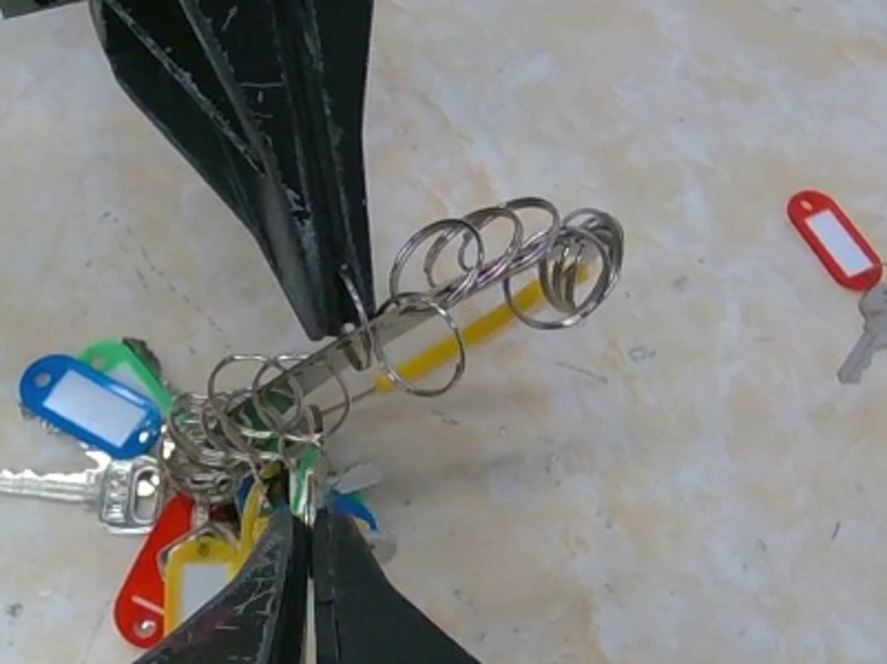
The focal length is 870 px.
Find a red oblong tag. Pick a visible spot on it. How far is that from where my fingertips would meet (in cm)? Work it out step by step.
Where the fingertips would meet: at (318, 532), depth ≈ 14.9 cm
Red oblong tag: at (815, 213), depth ≈ 35.4 cm
Forward = object depth - fingertip depth = 35.4 - 14.9 = 20.5 cm
Right of the fingertips ≈ 19.9 cm
Down from the fingertips ≈ -10.3 cm
Straight-line distance = √(forward² + right² + down²) = √(20.5² + 19.9² + (-10.3)²) = 30.4 cm
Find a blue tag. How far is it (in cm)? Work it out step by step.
Pixel: (82, 401)
Edge pixels: (25, 371), (155, 441)
Size in the image = √((155 - 25)² + (441 - 371)²) = 148 px
True size ≈ 4.9 cm
Depth = focal length × true size / size in the image = 870 × 4.9 / 148 = 28.8 cm
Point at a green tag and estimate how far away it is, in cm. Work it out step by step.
Pixel: (111, 357)
Edge pixels: (94, 345), (171, 394)
Size in the image = √((171 - 94)² + (394 - 345)²) = 91 px
True size ≈ 3.1 cm
Depth = focal length × true size / size in the image = 870 × 3.1 / 91 = 29.6 cm
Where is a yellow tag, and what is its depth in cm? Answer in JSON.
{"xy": [204, 563], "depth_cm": 25.1}
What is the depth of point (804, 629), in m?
0.286
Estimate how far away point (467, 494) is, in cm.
28.7
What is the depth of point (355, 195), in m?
0.165
